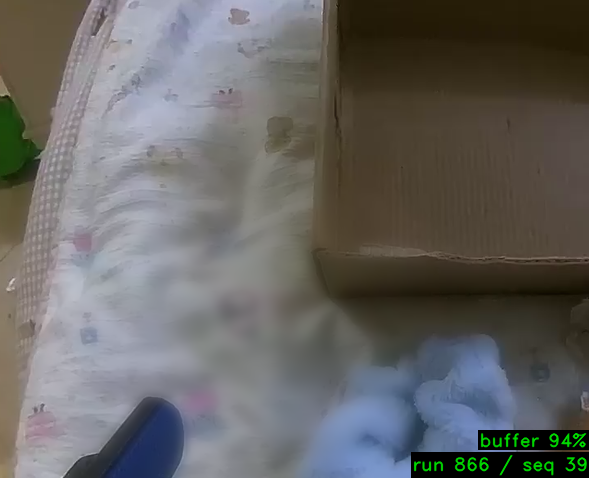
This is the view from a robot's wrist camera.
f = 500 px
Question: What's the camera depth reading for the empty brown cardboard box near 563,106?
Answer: 288 mm

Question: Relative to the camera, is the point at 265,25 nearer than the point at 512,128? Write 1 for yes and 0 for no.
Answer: 0

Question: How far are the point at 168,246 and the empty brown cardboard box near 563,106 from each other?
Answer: 264 mm

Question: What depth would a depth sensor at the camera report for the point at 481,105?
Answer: 294 mm

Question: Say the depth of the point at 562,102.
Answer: 289 mm

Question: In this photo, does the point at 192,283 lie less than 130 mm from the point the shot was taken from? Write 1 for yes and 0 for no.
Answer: 0

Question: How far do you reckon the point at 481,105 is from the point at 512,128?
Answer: 25 mm

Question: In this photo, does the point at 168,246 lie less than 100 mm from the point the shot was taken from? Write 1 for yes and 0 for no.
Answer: 0

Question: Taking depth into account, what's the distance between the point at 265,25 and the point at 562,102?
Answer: 251 mm

